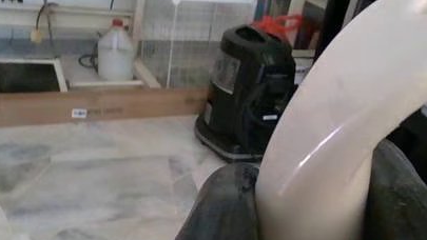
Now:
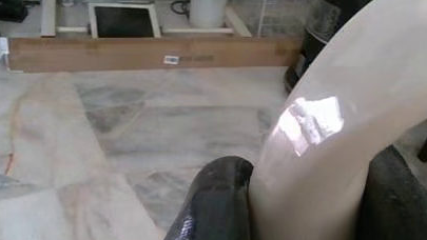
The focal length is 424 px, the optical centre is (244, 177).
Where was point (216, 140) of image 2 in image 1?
[128, 191]
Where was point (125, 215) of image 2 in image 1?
out of view
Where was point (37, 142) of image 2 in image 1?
out of view
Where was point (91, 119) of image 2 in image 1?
out of view
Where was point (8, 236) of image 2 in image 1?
out of view
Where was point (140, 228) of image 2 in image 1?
out of view
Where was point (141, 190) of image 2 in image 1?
out of view
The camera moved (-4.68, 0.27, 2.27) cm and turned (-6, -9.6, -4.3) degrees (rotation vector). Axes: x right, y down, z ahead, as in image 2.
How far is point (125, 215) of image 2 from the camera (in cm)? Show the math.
In image 1: out of view, so can't triangulate
Depth by eye ≈ 102.4 cm
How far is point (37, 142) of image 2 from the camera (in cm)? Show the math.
In image 1: out of view, so can't triangulate
Depth by eye ≈ 116.8 cm
